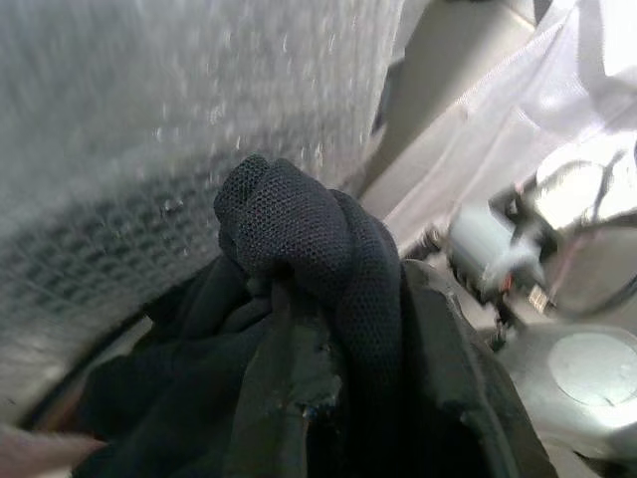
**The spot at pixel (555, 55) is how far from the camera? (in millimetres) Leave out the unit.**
423

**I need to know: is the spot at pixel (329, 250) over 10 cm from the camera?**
nope

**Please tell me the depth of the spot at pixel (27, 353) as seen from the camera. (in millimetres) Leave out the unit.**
158

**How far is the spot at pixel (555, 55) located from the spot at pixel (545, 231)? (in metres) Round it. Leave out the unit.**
0.26

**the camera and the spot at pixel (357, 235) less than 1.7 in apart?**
nope

